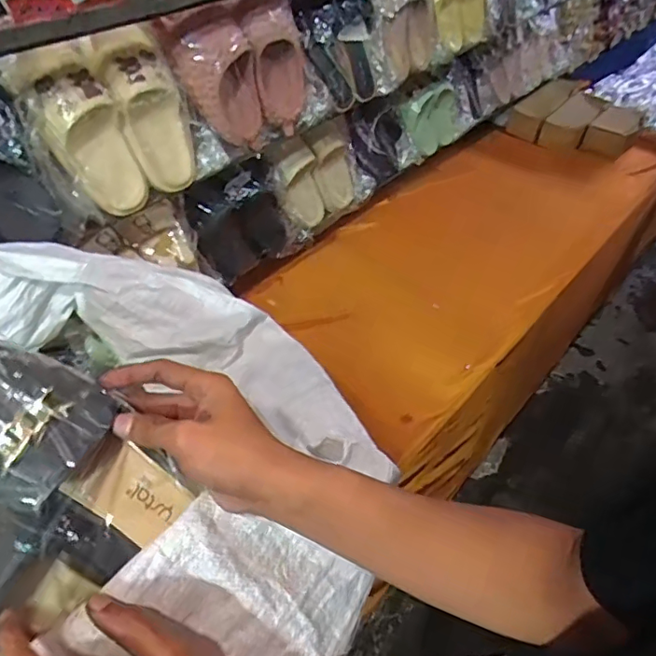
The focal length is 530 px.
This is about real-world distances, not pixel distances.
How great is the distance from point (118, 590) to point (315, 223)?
3.109ft

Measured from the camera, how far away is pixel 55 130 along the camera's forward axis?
0.685m

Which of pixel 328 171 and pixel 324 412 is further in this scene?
pixel 328 171

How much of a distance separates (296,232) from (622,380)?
1.523 m

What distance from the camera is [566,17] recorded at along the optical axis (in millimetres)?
1757

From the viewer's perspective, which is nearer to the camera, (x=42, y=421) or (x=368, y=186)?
(x=42, y=421)

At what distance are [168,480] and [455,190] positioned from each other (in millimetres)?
1431

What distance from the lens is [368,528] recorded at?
1.181 ft

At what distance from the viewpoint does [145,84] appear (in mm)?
716

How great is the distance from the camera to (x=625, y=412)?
193.1 cm

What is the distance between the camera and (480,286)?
6.307 feet

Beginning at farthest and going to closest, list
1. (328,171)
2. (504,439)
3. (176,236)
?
1. (504,439)
2. (328,171)
3. (176,236)

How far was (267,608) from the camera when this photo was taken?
1.245 feet

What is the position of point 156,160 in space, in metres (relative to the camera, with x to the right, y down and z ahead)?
(-0.249, -0.243, 0.780)

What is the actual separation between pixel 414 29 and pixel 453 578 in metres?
1.076

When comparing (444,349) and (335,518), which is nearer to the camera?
(335,518)

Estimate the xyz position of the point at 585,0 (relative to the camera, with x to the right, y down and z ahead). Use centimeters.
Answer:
(90.4, -114.9, 183.4)

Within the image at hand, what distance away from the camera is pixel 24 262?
1.805ft

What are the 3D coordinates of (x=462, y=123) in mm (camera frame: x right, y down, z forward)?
(376, -572, 1476)

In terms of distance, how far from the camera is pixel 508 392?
1.795 metres

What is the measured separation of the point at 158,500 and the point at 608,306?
207.1 centimetres

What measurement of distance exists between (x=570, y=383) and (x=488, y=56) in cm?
113.3

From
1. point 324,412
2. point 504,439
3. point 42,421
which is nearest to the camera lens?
point 42,421
